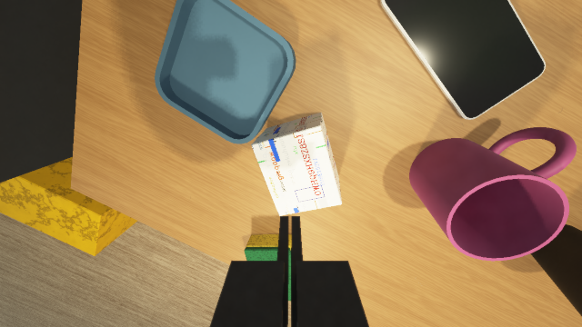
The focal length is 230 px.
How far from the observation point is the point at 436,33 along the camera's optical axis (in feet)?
0.656

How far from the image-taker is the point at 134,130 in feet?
0.956

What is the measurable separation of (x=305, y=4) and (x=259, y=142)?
13.6 centimetres

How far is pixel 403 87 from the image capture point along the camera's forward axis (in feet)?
0.749

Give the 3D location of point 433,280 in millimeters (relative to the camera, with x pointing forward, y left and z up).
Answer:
(320, -202, -165)

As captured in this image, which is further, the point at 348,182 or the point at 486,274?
the point at 486,274

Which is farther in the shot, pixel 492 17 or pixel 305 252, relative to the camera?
pixel 305 252

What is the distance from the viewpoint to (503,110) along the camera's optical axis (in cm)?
22.4

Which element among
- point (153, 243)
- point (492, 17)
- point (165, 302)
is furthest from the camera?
point (165, 302)

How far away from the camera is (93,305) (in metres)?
1.997

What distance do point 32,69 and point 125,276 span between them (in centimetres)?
202.8

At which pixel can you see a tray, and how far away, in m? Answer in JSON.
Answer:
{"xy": [223, 67], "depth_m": 0.242}

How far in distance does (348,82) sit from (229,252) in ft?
0.977

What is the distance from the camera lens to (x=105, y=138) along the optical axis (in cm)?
30.2

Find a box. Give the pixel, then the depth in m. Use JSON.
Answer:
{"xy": [298, 165], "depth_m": 0.210}

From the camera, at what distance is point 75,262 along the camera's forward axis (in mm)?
1783

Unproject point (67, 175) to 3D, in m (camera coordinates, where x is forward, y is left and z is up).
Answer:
(1.066, 1.055, -0.058)

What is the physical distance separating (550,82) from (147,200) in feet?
1.602

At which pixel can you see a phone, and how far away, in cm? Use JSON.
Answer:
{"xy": [469, 48], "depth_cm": 20.1}

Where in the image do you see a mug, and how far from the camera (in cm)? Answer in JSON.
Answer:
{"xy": [498, 205], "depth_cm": 22.3}

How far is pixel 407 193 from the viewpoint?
0.895 ft
